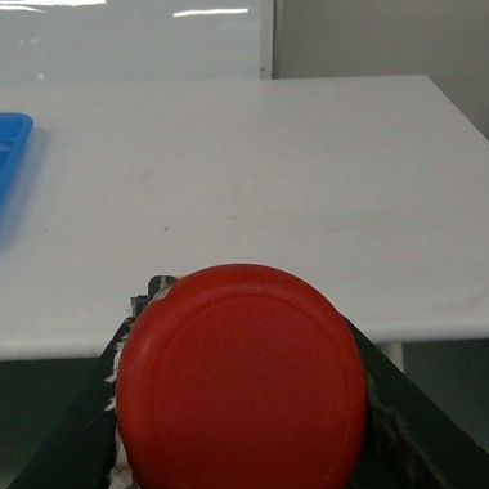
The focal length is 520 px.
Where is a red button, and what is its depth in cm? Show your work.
Location: (242, 394)
Opposite edges: (117, 389), (364, 389)
Span in the image = 364 - 117 = 247 px
Real span: about 3.3 cm
Depth = focal length * real span / span in the image = 520 * 3.3 / 247 = 6.9 cm
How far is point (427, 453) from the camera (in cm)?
6.6
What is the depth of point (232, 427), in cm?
6.7
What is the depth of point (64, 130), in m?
0.711
